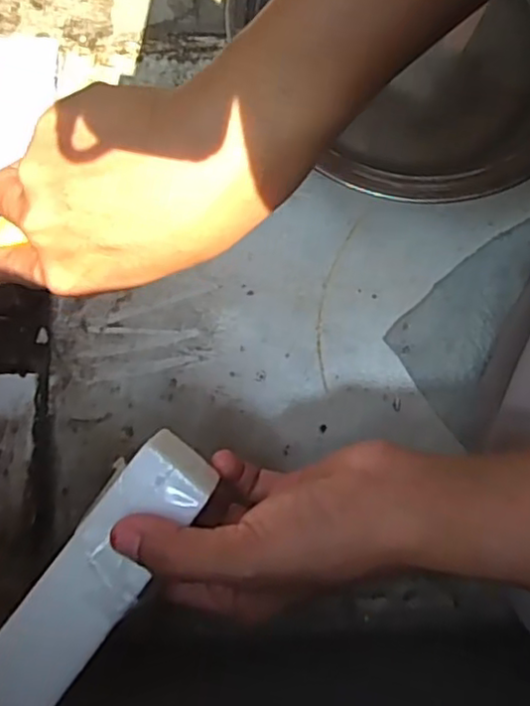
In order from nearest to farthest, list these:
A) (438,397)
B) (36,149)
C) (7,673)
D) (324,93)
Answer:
(324,93) → (36,149) → (7,673) → (438,397)

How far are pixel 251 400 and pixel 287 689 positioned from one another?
0.481ft

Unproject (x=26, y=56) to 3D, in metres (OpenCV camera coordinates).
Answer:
(-0.172, -0.215, 0.433)

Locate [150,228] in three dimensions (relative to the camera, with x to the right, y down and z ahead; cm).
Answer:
(-4.0, -4.6, 22.5)

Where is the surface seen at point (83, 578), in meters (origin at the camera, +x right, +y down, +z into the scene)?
(-0.073, 0.085, 0.308)

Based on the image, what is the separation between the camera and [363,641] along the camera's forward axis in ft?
1.326

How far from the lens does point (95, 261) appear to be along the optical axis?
240mm

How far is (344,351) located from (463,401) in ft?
0.267

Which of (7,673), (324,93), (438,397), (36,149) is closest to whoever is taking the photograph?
(324,93)

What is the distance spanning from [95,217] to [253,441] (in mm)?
239

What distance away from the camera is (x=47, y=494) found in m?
0.448

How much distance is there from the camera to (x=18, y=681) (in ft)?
1.027

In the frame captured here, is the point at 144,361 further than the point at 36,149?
Yes

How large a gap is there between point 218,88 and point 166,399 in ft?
0.880

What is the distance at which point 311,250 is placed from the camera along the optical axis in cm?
42.6

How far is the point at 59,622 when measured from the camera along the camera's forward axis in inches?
12.22

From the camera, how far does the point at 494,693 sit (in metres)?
0.380

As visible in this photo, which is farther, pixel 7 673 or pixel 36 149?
pixel 7 673

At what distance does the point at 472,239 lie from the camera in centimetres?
41.7

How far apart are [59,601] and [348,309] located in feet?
0.730

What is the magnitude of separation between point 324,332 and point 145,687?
0.203 m

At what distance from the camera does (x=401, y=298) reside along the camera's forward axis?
42.3 centimetres

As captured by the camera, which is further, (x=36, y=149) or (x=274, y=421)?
(x=274, y=421)
